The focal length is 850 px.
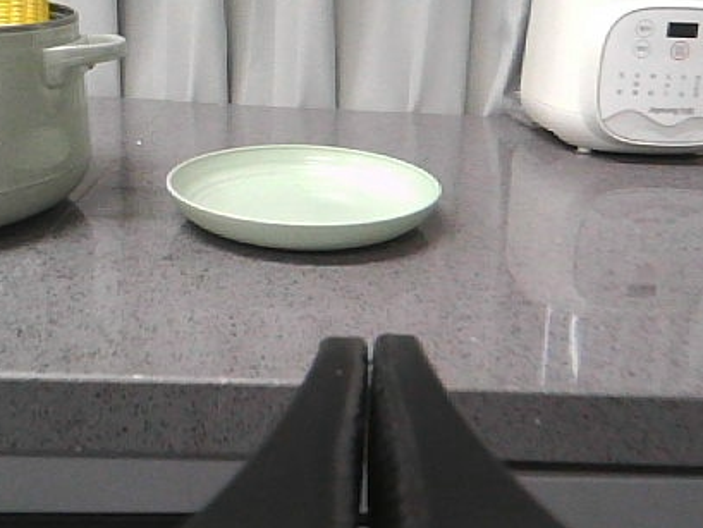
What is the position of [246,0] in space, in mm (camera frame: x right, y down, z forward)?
(-121, -304, 971)

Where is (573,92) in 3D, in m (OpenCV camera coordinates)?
(0.217, -0.168, 0.822)

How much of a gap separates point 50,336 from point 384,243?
23.1 cm

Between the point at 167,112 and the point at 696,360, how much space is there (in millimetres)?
655

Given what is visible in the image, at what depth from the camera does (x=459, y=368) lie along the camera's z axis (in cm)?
43.3

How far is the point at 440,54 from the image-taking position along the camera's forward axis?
98.1cm

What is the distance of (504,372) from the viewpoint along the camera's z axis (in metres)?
0.432

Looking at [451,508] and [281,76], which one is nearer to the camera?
[451,508]

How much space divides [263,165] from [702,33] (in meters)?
0.429

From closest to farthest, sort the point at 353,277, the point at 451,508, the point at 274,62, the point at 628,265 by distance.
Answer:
the point at 451,508 < the point at 353,277 < the point at 628,265 < the point at 274,62

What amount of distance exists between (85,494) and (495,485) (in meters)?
0.403

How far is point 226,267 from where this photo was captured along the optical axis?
535 mm

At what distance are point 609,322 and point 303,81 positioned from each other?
1.940 ft

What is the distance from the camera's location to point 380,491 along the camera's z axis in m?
0.101

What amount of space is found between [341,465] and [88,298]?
42.4 centimetres

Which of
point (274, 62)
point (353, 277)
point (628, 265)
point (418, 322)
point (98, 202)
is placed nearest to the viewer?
point (418, 322)

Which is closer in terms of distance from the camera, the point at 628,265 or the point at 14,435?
the point at 14,435

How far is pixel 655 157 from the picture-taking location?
85.1 centimetres

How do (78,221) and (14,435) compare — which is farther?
(78,221)

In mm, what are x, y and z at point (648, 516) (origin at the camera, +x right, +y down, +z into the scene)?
(155, 131, 459)

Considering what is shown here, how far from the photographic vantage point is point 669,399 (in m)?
0.423

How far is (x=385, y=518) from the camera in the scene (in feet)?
0.314

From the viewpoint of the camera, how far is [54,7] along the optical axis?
0.638 m
